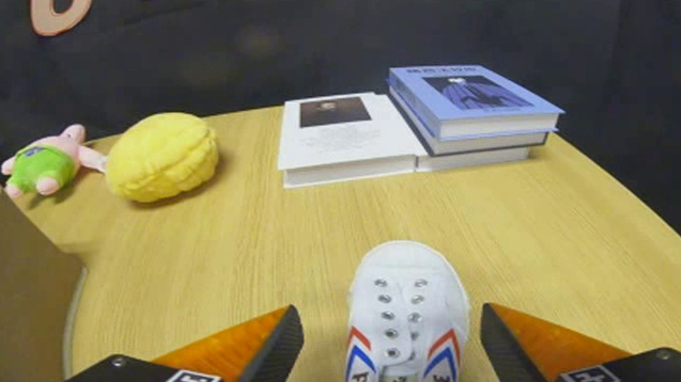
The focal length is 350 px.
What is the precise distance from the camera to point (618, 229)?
31.4 centimetres

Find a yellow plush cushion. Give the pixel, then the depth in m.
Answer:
(164, 157), 0.380 m

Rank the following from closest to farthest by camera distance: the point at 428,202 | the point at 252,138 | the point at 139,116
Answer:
the point at 428,202 < the point at 252,138 < the point at 139,116

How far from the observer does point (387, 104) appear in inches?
23.18

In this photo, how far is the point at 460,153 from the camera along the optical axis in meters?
0.42

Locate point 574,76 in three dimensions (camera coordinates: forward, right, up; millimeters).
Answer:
(765, 635, 375)

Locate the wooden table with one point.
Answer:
[232,244]

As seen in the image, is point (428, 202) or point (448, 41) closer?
point (428, 202)

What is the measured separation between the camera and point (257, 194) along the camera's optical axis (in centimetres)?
42.4

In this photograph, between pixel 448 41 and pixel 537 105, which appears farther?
pixel 448 41

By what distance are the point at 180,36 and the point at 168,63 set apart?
7.8cm

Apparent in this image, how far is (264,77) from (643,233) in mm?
793

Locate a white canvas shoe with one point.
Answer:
(402,340)

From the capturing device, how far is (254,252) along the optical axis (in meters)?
0.34

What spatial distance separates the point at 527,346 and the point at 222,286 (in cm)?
26.8

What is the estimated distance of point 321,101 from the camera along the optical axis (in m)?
0.62

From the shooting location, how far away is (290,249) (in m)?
0.34

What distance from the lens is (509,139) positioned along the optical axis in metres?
0.41

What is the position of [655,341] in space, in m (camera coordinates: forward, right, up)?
(0.182, 0.267, -0.155)

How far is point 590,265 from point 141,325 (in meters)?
0.43
